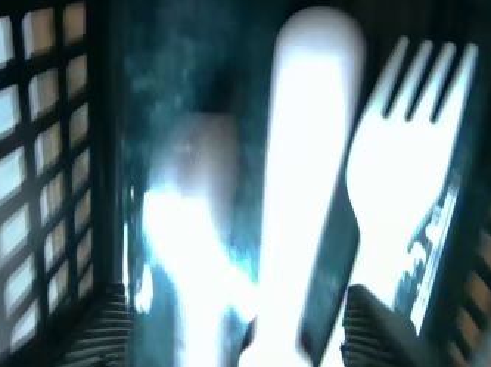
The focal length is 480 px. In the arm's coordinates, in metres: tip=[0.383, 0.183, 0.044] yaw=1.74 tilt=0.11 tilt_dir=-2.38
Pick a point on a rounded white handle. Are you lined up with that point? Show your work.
Rounded white handle: pixel (311, 176)
Going straight down, the gripper lands at: (242, 202)
Error right in the picture ≈ 0.019 m
Error up in the picture ≈ 0.011 m
Picture right, in the arm's axes = (cos(yaw), sin(yaw)) = (cos(1.74), sin(1.74)) = (-0.168, 0.986)
Picture up, in the arm's axes = (-sin(yaw), cos(yaw)) = (-0.986, -0.168)
Move = error right × picture right + error up × picture up = 0.019 × (-0.168, 0.986) + 0.011 × (-0.986, -0.168) = (-0.014, 0.017) m
New position = tip + move = (0.383, 0.183) + (-0.014, 0.017) = (0.369, 0.200) m
Length of the move = √((-0.014)² + 0.017²) = 0.022 m
Lined up (within 0.02 m)? 0.022 ≥ 0.02, so no
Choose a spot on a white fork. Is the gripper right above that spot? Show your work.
White fork: pixel (403, 158)
Going straight down, the gripper lands at: (242, 202)
Error right in the picture ≈ 0.044 m
Error up in the picture ≈ 0.016 m
Picture right, in the arm's axes = (cos(yaw), sin(yaw)) = (cos(1.74), sin(1.74)) = (-0.168, 0.986)
Picture up, in the arm's axes = (-sin(yaw), cos(yaw)) = (-0.986, -0.168)
Move = error right × picture right + error up × picture up = 0.044 × (-0.168, 0.986) + 0.016 × (-0.986, -0.168) = (-0.023, 0.041) m
New position = tip + move = (0.383, 0.183) + (-0.023, 0.041) = (0.360, 0.224) m
Length of the move = √((-0.023)² + 0.041²) = 0.047 m
Lined up (within 0.02 m)? 0.047 ≥ 0.02, so no
